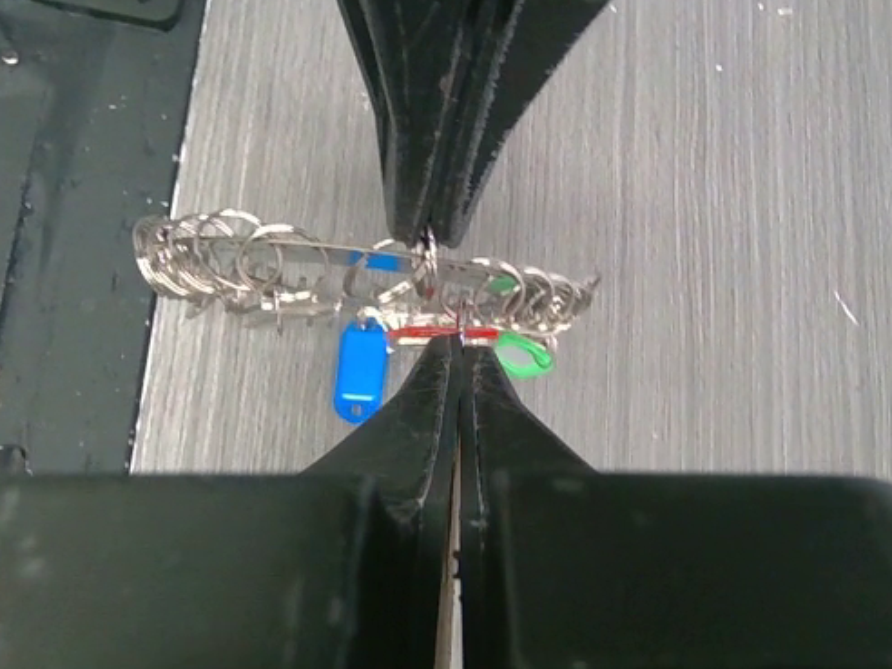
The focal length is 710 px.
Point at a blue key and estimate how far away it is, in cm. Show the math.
Position in the image: (363, 363)
Edges: (338, 370), (385, 376)
Span in the image = √((385 - 338)² + (376 - 370)²) = 47 px
Actual span ≈ 2.2 cm
Distance from the camera = focal length · actual span / span in the image = 710 · 2.2 / 47 = 33.2 cm
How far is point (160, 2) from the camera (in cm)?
33.5
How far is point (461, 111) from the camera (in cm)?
12.5
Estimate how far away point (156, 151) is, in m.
0.329
